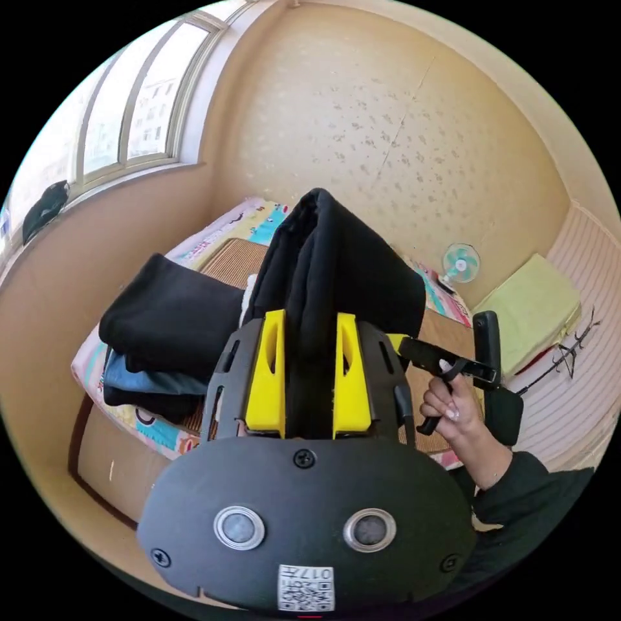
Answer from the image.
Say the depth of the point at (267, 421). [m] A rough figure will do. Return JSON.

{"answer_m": 0.06}

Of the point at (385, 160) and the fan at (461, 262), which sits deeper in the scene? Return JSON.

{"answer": "fan at (461, 262)"}

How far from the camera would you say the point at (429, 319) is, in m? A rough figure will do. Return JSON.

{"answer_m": 0.91}

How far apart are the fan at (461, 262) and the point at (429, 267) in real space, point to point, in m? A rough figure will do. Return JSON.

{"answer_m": 0.34}

